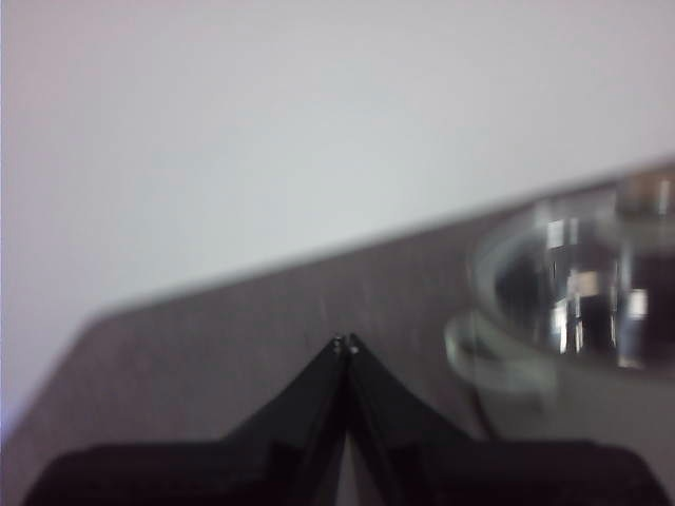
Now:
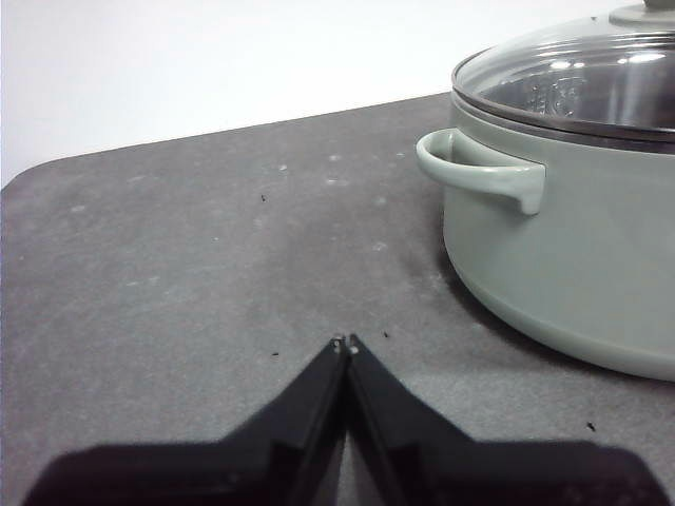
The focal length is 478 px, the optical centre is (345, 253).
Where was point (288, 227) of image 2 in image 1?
hidden
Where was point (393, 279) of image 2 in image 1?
hidden
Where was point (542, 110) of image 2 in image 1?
[548, 283]
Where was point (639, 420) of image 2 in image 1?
out of view
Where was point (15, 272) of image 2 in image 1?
hidden
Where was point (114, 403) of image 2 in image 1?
out of view
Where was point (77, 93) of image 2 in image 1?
[137, 256]
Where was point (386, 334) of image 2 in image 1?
out of view
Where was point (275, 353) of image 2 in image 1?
out of view
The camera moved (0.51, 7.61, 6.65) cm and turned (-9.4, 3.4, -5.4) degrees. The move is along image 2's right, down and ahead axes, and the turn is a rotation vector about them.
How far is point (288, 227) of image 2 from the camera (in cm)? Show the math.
Match in image 1: hidden, so can't triangulate
Depth by eye ~ 45.8 cm
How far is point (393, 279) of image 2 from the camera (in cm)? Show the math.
Match in image 1: hidden, so can't triangulate
Depth by eye ~ 36.4 cm
